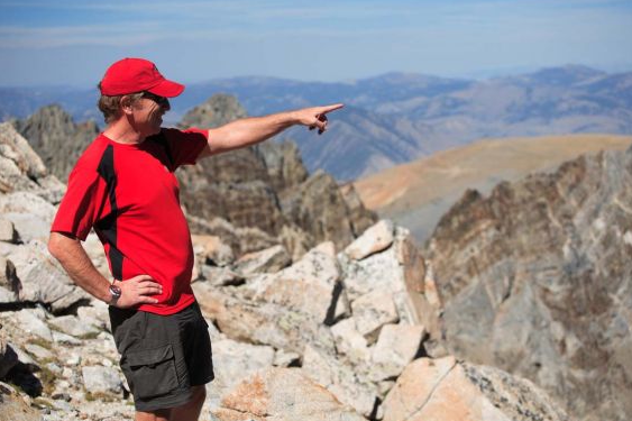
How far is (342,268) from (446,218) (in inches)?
826

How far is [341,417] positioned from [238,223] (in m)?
24.9

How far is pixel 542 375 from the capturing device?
27671mm

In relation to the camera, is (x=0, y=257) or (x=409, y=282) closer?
(x=0, y=257)

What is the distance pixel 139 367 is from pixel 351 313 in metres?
9.21

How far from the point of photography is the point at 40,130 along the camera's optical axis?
5185 cm

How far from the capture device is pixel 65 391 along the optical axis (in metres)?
8.48

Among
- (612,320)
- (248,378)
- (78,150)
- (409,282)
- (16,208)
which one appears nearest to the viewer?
(248,378)

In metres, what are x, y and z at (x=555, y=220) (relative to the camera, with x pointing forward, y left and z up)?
(34.57, -11.11, -0.47)

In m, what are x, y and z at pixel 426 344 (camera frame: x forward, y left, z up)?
(14.09, -2.09, -2.53)

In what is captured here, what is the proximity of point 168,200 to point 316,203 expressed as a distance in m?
33.1

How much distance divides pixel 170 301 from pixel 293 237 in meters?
28.4

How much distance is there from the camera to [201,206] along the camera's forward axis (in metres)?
34.1

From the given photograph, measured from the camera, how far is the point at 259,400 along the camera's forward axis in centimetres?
872

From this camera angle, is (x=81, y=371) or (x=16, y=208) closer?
(x=81, y=371)

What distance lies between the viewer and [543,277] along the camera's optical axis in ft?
104

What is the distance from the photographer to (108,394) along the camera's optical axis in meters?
8.69

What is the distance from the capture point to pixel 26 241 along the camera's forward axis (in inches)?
467

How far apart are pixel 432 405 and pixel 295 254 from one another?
73.9 ft

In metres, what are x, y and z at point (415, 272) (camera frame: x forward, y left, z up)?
(16.56, -2.22, -1.38)

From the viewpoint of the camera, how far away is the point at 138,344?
5.20 metres

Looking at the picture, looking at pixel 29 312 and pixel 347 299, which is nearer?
pixel 29 312

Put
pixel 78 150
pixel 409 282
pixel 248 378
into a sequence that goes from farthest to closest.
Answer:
pixel 78 150, pixel 409 282, pixel 248 378
